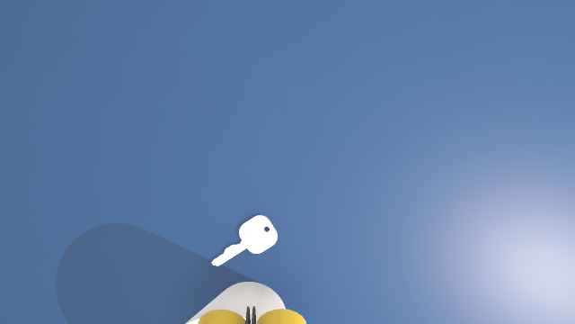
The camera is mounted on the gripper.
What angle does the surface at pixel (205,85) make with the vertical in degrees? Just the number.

90

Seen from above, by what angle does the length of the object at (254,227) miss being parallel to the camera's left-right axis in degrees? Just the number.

33

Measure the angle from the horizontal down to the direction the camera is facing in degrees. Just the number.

87

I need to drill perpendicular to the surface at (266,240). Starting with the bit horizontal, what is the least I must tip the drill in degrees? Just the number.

90

